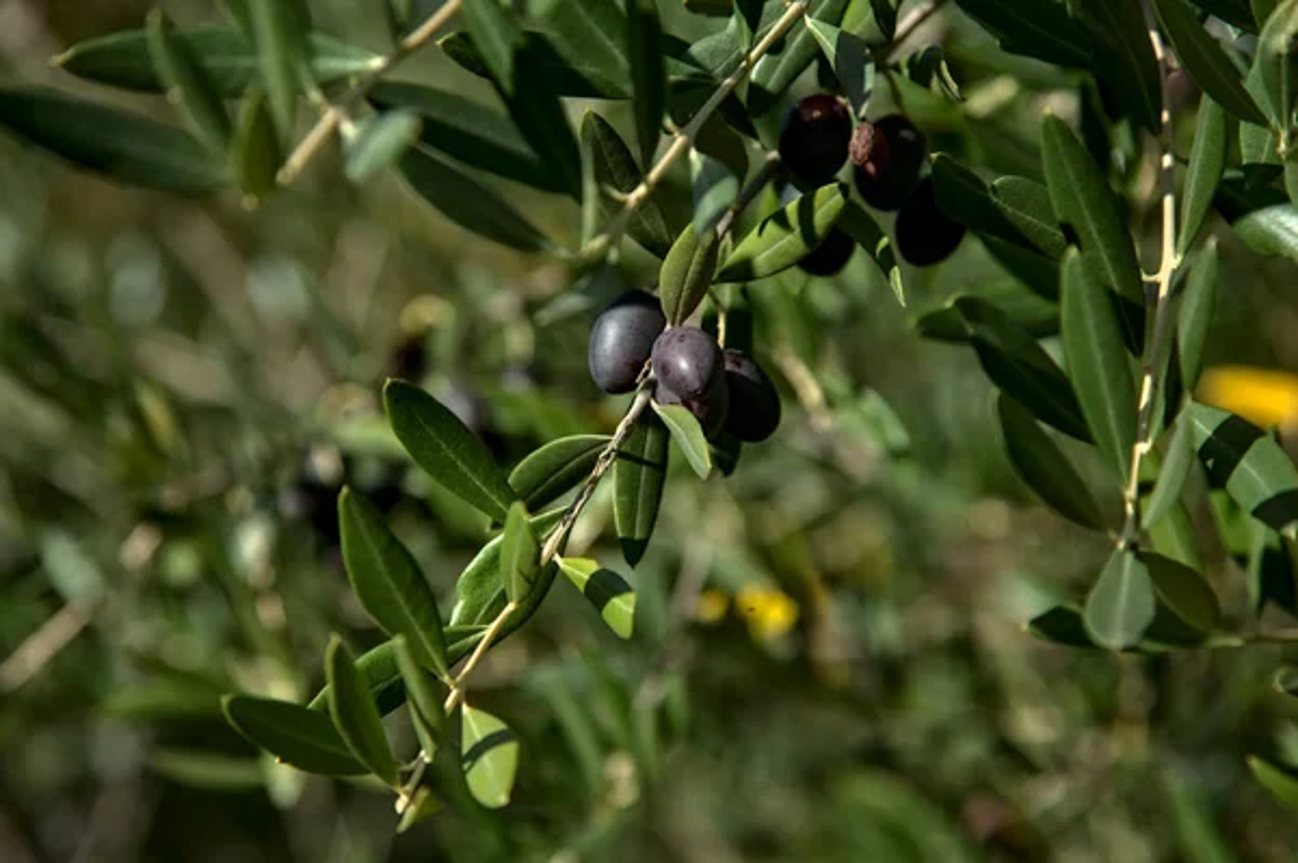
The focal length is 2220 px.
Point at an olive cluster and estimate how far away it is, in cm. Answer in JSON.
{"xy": [682, 368], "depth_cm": 38.5}
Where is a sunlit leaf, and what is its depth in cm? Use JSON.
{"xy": [358, 712], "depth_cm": 39.5}
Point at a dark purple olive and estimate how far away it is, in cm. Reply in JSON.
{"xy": [624, 340], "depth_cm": 40.3}
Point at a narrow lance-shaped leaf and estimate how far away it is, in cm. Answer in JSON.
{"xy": [206, 55], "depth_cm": 42.2}
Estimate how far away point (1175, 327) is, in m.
0.42
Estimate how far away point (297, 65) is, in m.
0.40
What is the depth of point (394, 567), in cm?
39.9
